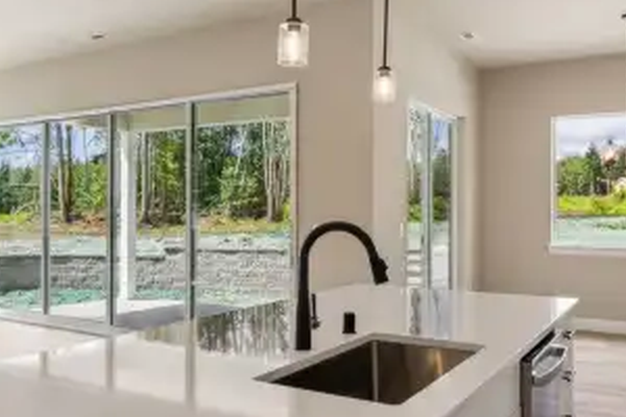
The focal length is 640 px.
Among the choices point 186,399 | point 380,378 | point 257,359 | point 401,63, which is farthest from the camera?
point 401,63

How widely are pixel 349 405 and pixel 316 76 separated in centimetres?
399

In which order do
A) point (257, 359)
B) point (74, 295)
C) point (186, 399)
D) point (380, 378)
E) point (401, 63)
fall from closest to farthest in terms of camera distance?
1. point (186, 399)
2. point (257, 359)
3. point (380, 378)
4. point (401, 63)
5. point (74, 295)

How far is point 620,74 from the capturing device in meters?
6.64

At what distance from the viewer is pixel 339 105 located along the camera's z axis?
4.89 meters

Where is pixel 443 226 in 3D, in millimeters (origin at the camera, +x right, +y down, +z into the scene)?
(1313, 183, 6579)

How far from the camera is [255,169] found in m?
5.60

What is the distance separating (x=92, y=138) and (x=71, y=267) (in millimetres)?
1431

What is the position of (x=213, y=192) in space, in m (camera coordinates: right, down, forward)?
(-0.91, -0.14, 5.78)

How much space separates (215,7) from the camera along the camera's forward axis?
507cm

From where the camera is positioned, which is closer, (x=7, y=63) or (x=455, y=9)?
(x=455, y=9)

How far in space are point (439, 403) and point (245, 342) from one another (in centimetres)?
70

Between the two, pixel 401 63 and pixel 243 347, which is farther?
pixel 401 63

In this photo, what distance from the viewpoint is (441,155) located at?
21.7 ft

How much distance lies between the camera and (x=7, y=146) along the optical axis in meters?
7.38

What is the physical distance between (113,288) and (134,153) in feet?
4.58

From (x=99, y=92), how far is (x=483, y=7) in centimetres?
373

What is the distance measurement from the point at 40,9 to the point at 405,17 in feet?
9.59

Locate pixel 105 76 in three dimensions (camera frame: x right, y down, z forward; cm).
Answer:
(-209, -132, 634)

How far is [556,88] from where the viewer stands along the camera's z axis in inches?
273

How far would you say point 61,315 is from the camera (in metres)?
6.87

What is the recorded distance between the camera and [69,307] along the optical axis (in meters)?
6.88

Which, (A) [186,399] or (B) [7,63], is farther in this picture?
(B) [7,63]
